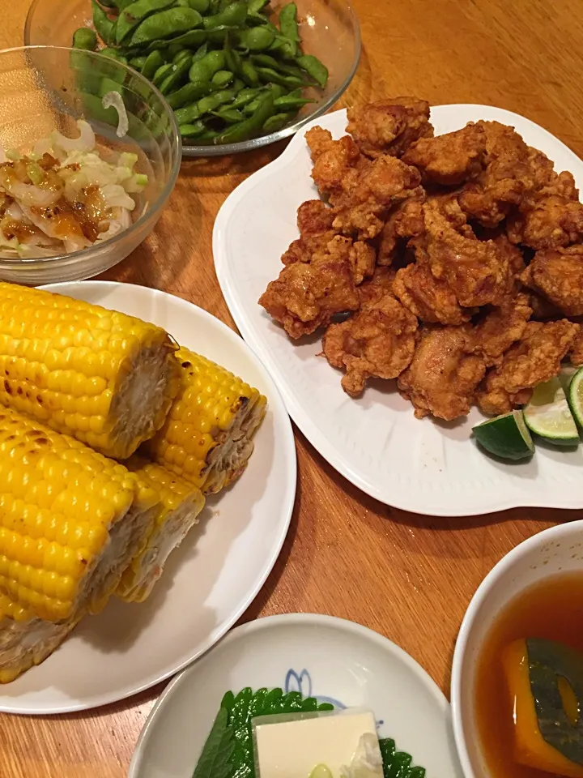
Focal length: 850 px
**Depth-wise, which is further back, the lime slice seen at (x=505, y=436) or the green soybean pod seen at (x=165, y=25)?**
the green soybean pod

